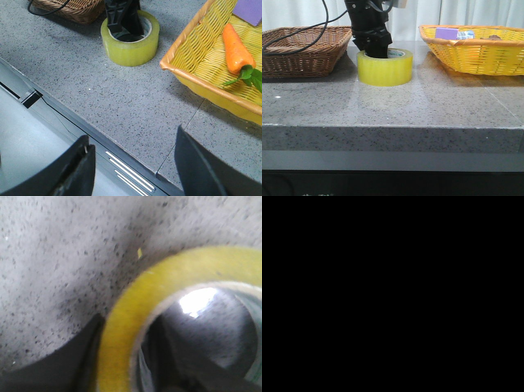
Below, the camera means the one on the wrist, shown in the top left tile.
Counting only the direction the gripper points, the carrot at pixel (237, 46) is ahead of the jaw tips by 25 centimeters.
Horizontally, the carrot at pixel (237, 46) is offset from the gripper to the right.
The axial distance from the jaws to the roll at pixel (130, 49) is 26 centimeters.
